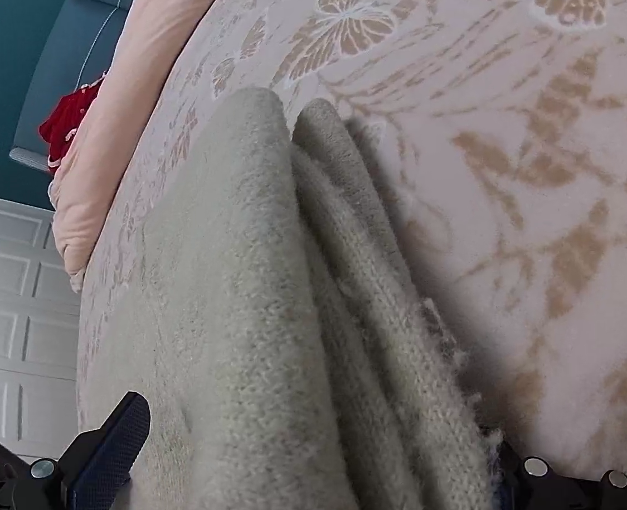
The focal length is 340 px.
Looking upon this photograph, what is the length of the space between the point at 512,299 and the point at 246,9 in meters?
0.548

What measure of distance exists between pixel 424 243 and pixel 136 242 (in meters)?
0.472

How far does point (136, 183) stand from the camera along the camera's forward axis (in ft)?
2.043

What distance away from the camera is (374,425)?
7.5cm

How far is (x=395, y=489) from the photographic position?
0.065 meters

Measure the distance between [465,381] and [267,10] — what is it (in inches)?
17.20

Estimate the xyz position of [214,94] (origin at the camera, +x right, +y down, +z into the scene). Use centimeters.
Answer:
(-11.5, -19.9, 37.9)

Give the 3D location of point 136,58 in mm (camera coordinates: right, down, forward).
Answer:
(-456, -553, 738)

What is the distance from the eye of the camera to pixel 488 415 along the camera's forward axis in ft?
0.280

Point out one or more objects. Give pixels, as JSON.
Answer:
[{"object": "garment", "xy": [261, 327]}]

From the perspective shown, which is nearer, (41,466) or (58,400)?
(41,466)

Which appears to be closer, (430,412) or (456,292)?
(430,412)

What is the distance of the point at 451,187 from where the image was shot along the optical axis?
0.119m

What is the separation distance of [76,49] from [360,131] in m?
1.838

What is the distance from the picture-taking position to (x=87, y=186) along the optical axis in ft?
2.775

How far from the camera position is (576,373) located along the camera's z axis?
0.229 ft

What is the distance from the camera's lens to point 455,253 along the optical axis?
0.365 ft

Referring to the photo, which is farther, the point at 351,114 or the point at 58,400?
the point at 58,400
